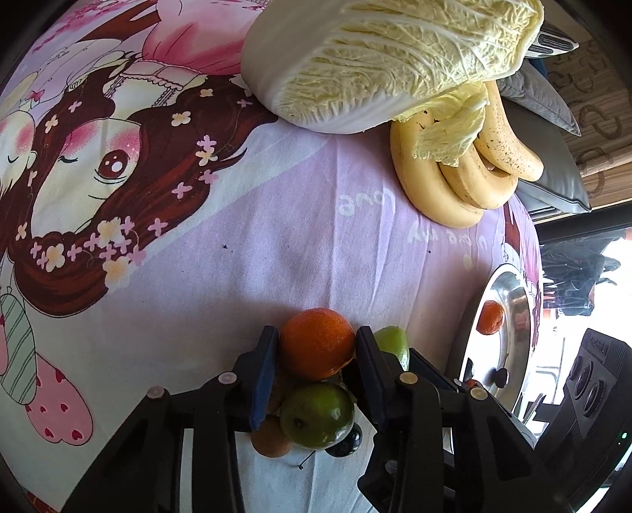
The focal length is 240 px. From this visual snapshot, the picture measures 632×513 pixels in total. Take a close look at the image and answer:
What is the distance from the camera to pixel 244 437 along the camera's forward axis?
0.109m

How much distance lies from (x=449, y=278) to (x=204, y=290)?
0.636ft

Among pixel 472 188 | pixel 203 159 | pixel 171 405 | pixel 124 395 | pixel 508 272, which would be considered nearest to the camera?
pixel 171 405

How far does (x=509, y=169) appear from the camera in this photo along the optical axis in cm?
14.6

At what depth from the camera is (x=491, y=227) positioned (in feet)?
0.837

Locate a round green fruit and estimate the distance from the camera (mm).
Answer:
[317, 414], 93 mm

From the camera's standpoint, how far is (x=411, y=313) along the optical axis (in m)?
0.169

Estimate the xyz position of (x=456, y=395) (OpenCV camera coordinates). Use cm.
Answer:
(5.2, 4.6, 7.0)

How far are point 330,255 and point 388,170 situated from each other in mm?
89

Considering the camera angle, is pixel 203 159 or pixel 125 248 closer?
pixel 125 248

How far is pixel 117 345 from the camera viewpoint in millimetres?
87

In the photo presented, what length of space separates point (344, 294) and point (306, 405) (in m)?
0.070

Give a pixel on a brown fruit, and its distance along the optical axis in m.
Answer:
(271, 440), 0.100 m

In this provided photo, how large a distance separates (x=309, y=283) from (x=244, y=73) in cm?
13.6

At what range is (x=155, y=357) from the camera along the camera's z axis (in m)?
0.096

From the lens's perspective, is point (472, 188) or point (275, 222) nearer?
point (275, 222)

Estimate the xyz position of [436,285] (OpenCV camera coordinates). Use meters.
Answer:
(0.101, 0.012, 0.184)

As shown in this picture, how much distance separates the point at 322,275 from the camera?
139 mm

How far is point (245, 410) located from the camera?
0.067 metres
